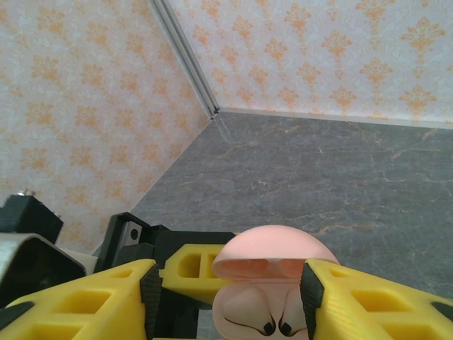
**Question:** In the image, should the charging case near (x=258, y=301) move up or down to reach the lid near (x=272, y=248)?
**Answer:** up

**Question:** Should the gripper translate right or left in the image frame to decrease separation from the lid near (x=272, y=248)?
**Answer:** right

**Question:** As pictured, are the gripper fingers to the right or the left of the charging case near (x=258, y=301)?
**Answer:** left

